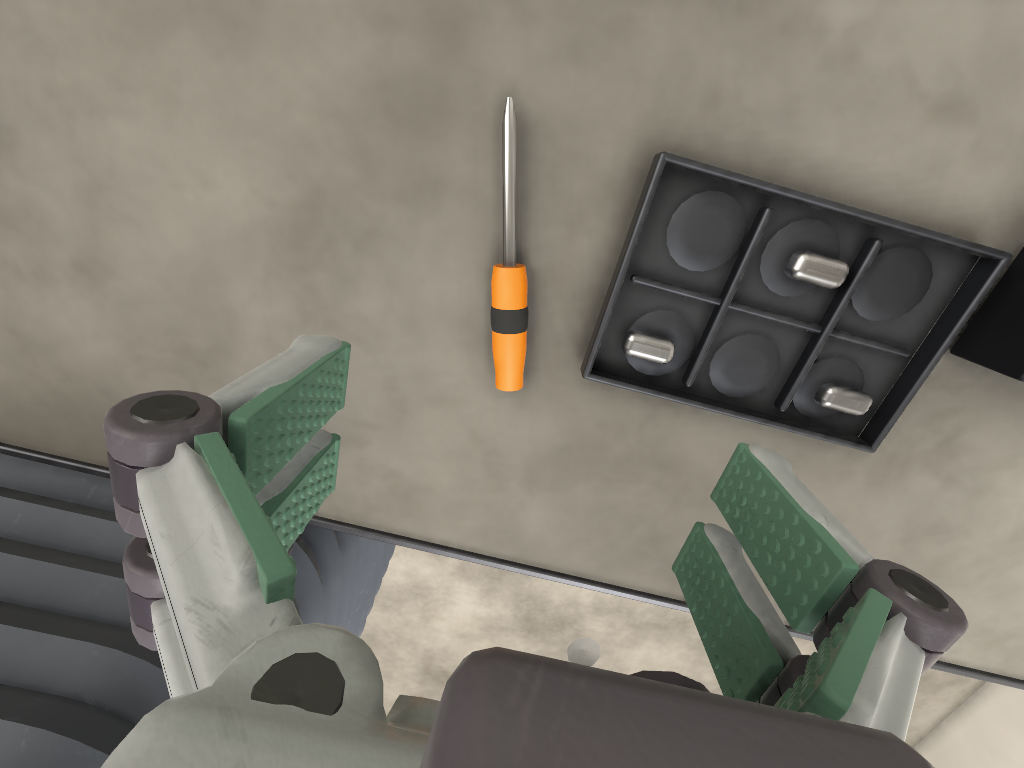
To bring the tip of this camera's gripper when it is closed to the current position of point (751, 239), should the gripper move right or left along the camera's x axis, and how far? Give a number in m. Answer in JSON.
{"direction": "right", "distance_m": 0.111}

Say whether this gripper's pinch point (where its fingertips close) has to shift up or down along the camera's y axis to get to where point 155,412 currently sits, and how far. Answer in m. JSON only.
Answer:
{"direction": "up", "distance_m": 0.020}

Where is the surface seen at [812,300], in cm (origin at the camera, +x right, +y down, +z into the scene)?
(15.7, -4.4, 23.0)

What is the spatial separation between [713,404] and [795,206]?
0.345ft

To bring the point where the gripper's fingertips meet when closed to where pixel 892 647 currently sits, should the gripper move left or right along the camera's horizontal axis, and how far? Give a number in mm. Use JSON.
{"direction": "right", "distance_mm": 55}

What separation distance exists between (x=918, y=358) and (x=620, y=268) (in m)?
0.170

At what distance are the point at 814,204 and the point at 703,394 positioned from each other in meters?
0.106

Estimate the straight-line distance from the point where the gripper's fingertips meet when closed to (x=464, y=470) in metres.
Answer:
0.166

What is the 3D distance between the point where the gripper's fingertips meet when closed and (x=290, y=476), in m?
0.064

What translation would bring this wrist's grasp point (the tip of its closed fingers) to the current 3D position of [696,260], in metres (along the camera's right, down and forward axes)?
(0.088, -0.087, 0.088)

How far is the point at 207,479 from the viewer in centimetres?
6.4

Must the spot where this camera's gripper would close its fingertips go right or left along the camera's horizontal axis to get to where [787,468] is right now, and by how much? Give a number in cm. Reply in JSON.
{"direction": "right", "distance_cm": 6.9}

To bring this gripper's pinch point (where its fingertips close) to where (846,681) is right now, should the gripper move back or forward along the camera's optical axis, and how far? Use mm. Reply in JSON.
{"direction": "back", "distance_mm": 73}

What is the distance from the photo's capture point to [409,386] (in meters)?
0.269

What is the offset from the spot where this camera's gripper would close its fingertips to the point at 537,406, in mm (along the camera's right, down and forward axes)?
(11, -11, 137)

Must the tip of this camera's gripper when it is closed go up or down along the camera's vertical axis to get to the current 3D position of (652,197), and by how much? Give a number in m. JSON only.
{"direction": "up", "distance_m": 0.110}

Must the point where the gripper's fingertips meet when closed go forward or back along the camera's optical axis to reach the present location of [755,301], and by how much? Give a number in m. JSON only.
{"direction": "forward", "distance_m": 0.098}

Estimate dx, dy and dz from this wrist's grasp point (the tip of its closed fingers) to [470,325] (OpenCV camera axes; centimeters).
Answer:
(-2.8, -5.8, 11.8)

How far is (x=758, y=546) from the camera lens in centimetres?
10.9

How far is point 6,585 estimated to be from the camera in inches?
9.89
